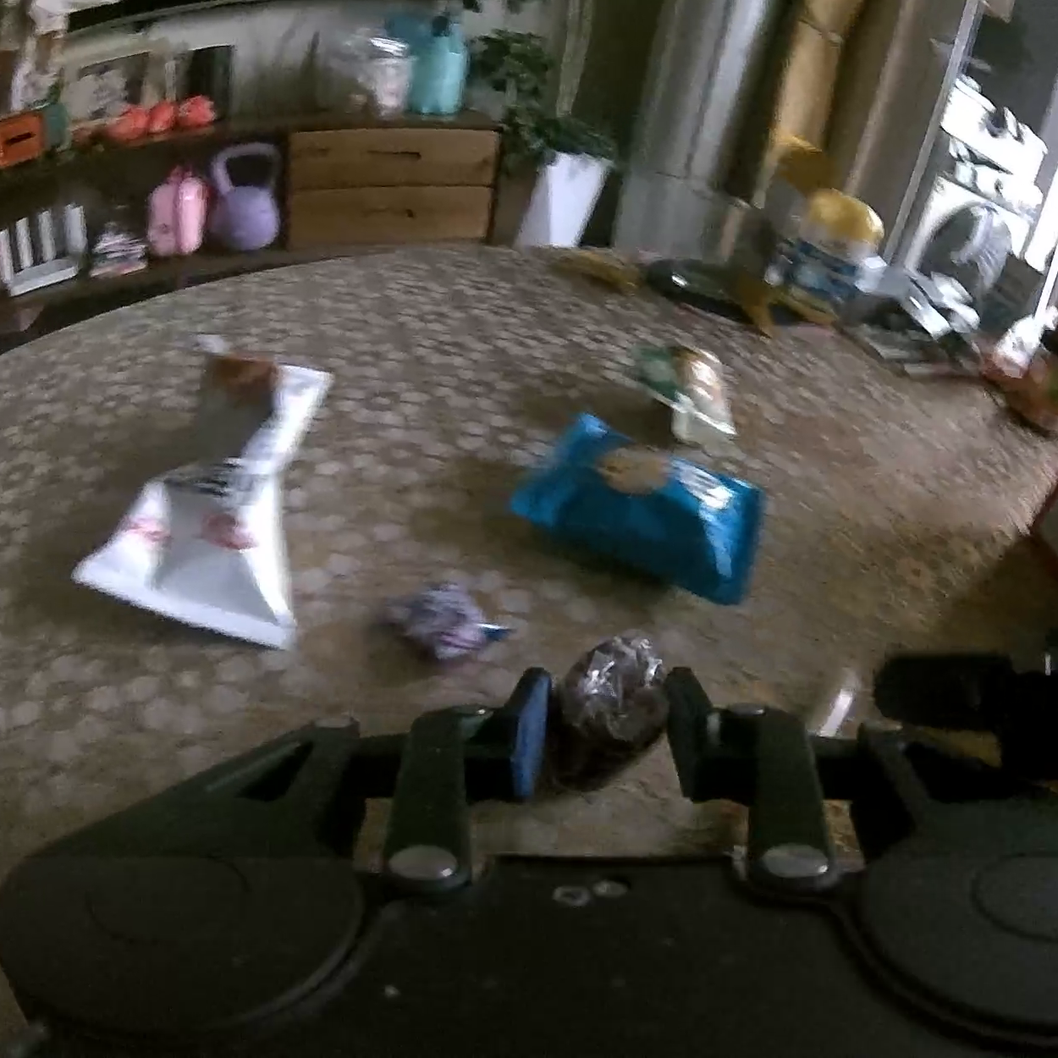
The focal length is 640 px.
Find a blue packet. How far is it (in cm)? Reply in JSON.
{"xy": [689, 525], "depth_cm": 22.1}
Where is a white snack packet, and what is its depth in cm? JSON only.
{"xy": [200, 551], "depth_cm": 17.0}
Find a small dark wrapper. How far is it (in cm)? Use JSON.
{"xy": [608, 712], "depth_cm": 13.6}
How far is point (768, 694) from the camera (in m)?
0.21
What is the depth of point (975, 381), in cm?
50.5
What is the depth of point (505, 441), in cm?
28.3
